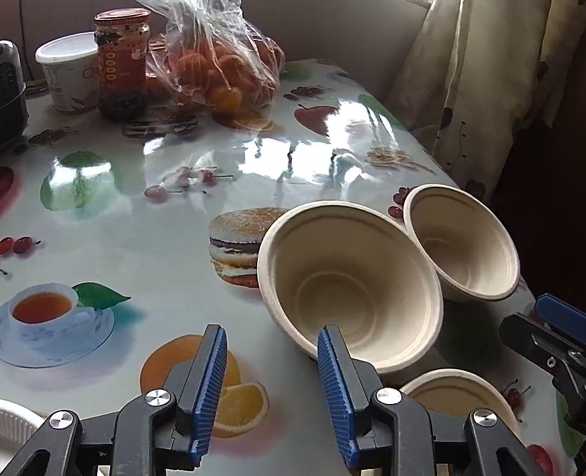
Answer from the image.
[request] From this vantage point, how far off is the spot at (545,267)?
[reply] 76.8 cm
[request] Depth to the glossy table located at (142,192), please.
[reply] 27.8 cm
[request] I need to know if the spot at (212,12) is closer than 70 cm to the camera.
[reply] yes
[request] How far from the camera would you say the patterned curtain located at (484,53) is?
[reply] 43.2 cm
